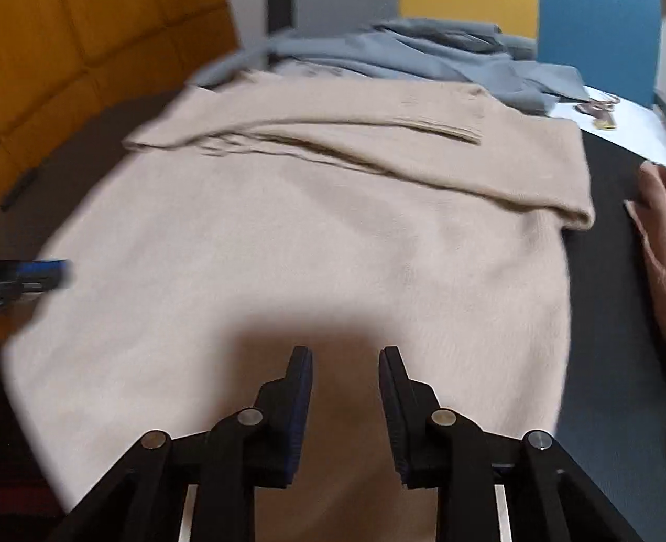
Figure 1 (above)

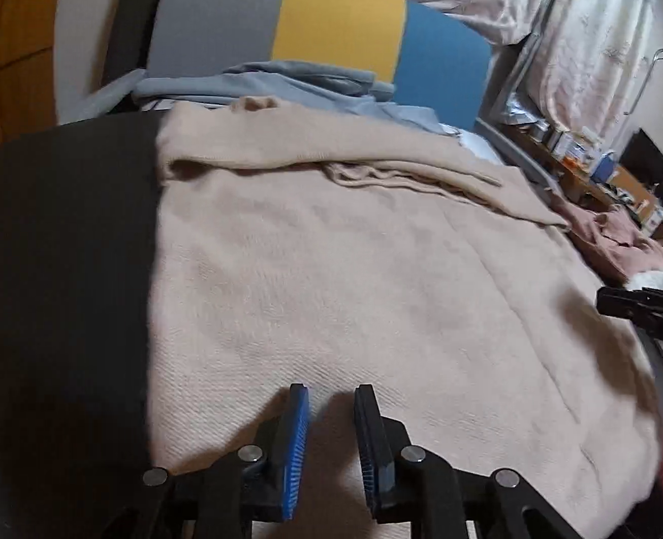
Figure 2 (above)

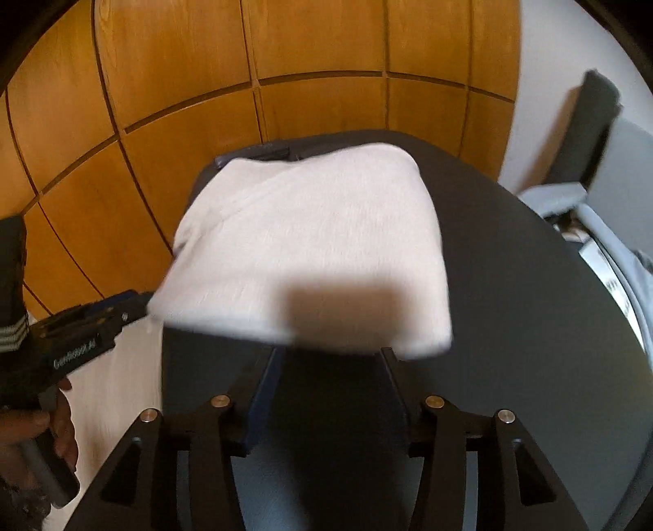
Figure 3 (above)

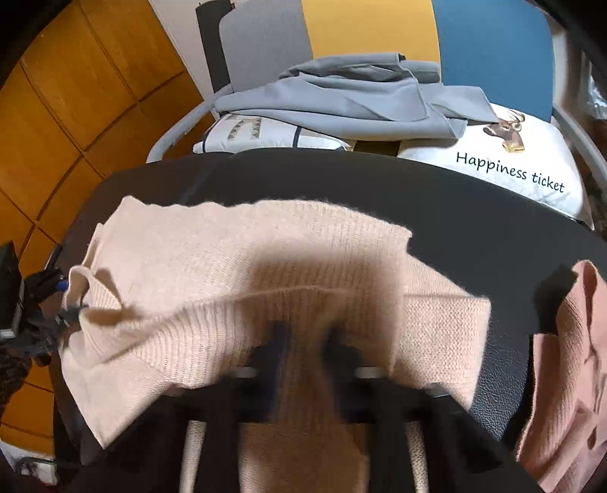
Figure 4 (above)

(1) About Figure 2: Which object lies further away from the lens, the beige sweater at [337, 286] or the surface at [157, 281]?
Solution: beige sweater at [337, 286]
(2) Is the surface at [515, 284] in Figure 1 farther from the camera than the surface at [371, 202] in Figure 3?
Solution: no
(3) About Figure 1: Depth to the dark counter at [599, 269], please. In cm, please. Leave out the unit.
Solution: 13.5
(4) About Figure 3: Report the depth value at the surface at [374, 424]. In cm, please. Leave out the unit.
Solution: 11.8
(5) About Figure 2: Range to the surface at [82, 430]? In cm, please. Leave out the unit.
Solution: 8.7
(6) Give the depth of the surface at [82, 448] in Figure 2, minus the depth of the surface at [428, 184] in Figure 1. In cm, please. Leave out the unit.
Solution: -9.9
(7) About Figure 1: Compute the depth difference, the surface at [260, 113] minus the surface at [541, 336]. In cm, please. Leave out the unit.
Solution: 10.8
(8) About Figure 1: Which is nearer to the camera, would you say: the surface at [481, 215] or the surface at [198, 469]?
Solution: surface at [198, 469]
